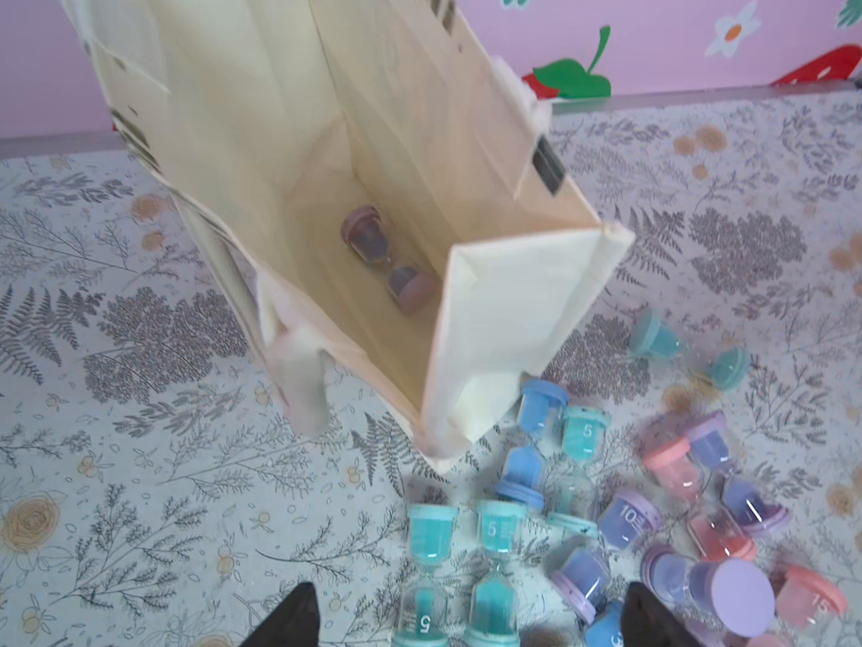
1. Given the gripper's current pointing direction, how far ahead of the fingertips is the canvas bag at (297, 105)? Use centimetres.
29.8
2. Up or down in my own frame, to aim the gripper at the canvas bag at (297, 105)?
up
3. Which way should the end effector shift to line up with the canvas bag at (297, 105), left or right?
left
